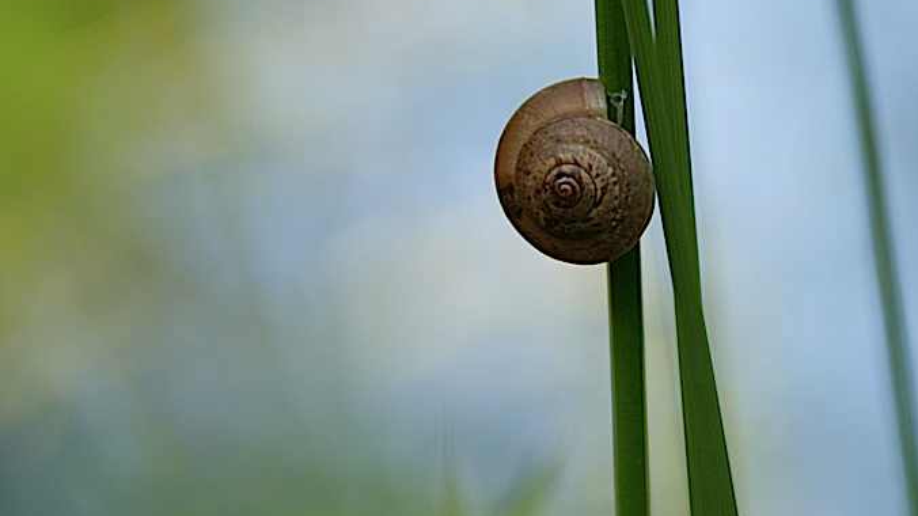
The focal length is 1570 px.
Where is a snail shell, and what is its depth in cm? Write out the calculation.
Pixel: (573, 175)
Edges: (539, 91), (607, 260)
Size in pixels = √((607 - 539)² + (260 - 91)²) = 182 px
True size ≈ 1.5 cm
Distance = focal length · true size / size in pixels = 1570 · 1.5 / 182 = 12.9 cm
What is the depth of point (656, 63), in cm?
11.5
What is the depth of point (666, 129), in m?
0.115
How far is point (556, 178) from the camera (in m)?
0.130
